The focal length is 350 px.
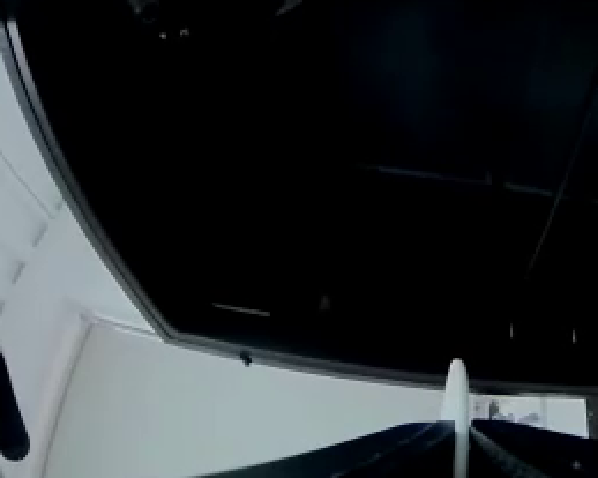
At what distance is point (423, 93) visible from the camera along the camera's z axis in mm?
404

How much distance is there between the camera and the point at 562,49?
291mm

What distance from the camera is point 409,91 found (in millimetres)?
409

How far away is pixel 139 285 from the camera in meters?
0.35

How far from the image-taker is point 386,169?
48.8 centimetres

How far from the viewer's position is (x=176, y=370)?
162.6cm

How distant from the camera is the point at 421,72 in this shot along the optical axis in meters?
0.39

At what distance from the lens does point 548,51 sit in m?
0.30

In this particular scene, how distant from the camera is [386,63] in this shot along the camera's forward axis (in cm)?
40.0
